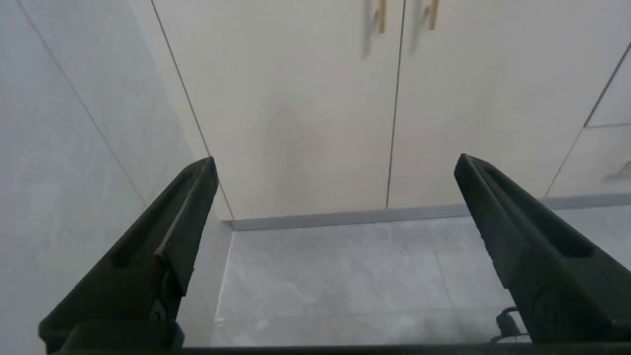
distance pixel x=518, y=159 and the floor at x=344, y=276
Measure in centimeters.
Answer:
47 cm
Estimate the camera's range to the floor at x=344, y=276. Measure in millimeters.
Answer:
817 mm
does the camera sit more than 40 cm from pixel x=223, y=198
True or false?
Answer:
true
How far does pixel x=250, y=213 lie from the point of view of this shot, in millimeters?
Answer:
783 mm
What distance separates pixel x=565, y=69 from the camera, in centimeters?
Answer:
52 cm
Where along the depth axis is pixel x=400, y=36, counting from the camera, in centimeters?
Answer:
48 cm
